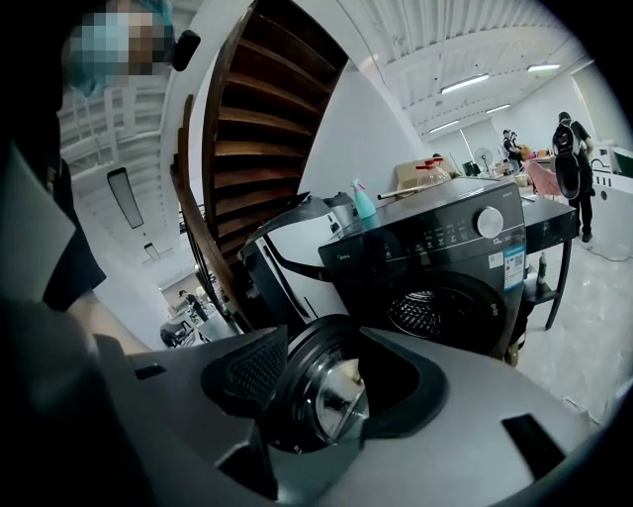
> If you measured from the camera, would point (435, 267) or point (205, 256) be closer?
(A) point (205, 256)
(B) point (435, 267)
(B) point (435, 267)
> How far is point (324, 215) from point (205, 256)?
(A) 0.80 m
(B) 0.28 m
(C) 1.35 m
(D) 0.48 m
(C) 1.35 m
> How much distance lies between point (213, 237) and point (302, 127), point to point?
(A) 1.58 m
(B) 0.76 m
(A) 1.58 m
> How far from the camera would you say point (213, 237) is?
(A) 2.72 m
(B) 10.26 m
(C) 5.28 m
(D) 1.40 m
(D) 1.40 m
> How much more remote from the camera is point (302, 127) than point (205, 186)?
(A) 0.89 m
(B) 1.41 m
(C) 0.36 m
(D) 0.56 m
(C) 0.36 m
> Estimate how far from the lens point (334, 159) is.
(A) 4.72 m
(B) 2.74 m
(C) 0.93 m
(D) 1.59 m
(D) 1.59 m
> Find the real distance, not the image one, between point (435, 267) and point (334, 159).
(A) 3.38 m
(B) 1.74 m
(B) 1.74 m
